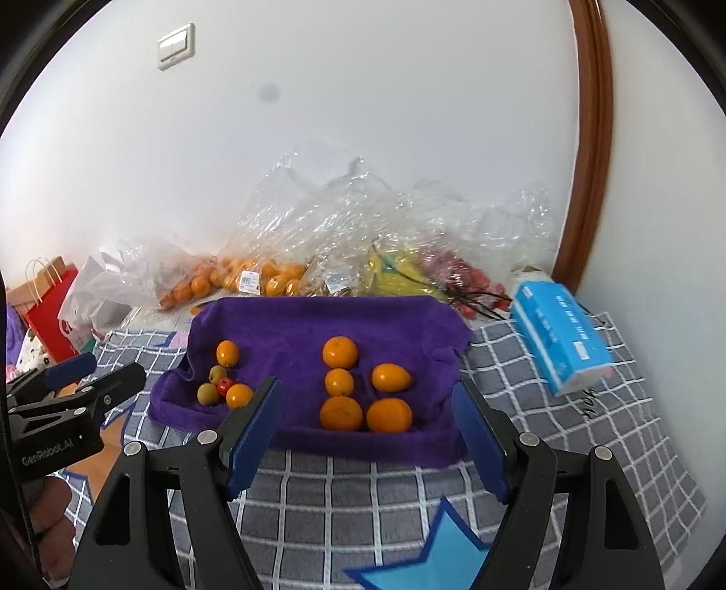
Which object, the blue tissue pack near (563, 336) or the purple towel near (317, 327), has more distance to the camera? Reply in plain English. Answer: It's the purple towel.
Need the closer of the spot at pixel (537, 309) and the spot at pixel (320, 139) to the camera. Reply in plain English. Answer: Looks like the spot at pixel (537, 309).
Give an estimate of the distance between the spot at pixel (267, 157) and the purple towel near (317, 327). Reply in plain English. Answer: ~31.2 cm
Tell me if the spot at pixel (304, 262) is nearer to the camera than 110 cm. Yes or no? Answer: Yes.
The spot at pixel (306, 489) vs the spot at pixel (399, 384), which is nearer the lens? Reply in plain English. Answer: I'd say the spot at pixel (306, 489).
